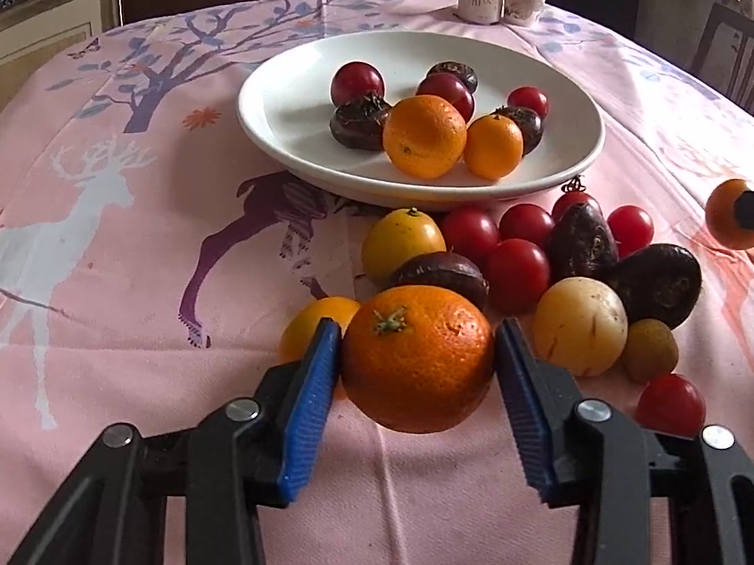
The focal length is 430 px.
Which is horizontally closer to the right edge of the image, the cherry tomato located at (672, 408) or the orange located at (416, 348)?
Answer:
the cherry tomato
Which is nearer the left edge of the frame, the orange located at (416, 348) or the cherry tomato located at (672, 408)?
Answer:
the orange
